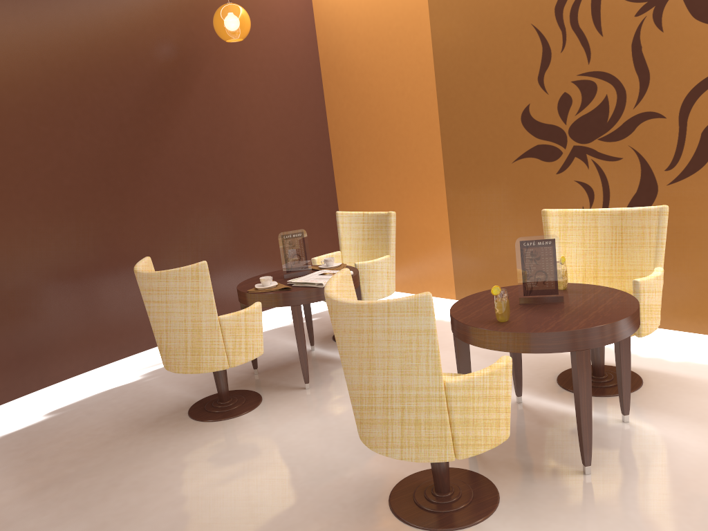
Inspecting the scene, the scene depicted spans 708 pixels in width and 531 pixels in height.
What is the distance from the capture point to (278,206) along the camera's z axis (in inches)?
236

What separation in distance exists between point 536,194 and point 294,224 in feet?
8.15

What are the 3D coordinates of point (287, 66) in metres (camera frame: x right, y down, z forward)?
(-0.64, -1.94, 5.97)

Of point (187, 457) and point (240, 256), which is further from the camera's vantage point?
point (240, 256)

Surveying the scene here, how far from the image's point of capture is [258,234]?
586 centimetres

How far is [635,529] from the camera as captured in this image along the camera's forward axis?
231cm

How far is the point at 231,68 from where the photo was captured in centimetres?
557

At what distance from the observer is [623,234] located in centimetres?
370

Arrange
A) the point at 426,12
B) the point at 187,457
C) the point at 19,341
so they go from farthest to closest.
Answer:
the point at 426,12 > the point at 19,341 > the point at 187,457

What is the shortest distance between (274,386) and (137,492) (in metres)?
1.34

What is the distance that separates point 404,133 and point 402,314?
3.69 meters

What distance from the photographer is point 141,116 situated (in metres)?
5.00

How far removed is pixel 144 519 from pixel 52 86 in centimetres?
324

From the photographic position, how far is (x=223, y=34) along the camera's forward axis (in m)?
4.86

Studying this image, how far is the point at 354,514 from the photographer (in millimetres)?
2625

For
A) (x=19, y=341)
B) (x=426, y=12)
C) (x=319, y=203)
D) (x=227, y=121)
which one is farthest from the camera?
(x=319, y=203)

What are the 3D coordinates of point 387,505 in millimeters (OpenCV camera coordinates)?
(146, 1041, 2665)

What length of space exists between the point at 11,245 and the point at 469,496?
3.52m

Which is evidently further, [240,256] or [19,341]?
[240,256]

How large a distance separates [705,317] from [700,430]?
3.86 ft

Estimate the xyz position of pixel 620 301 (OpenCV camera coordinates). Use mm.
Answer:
(1247, 170, 2869)

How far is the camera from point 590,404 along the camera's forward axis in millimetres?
2631

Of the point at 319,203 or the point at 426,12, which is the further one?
the point at 319,203
